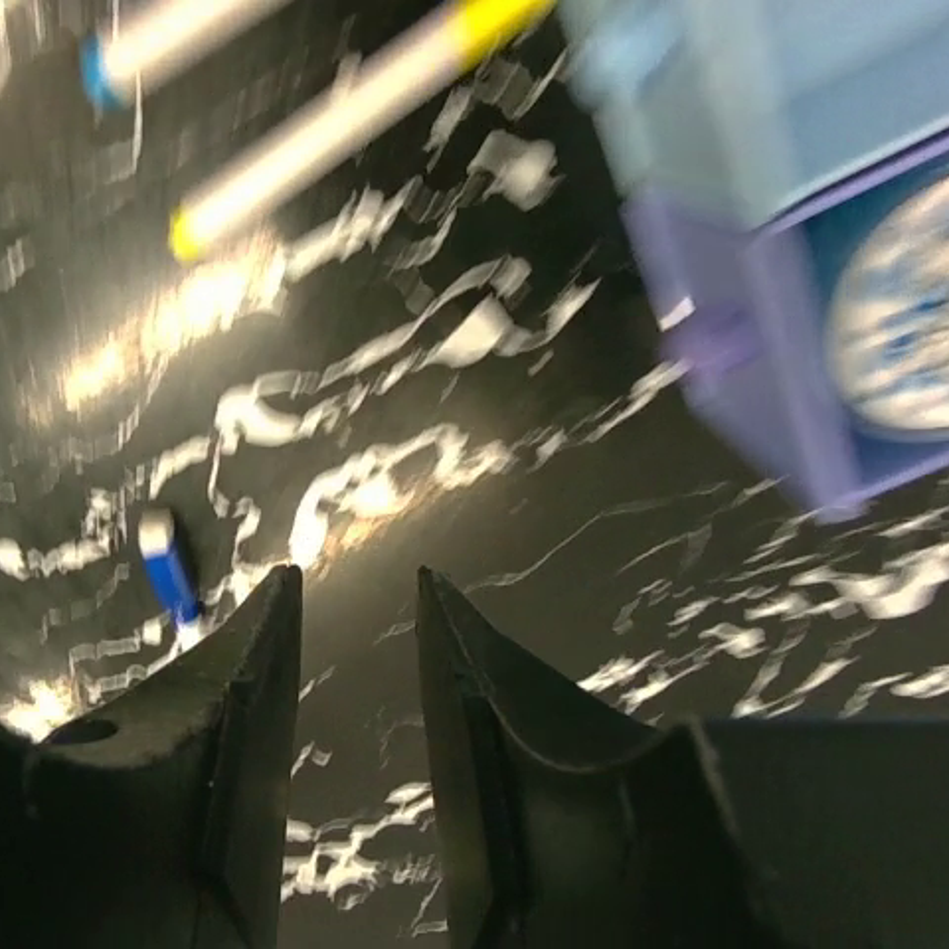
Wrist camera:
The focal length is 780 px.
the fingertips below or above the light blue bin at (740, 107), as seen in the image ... below
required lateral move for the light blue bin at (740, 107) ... right
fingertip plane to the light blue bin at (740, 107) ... 2.8 in
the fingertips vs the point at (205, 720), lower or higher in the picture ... higher
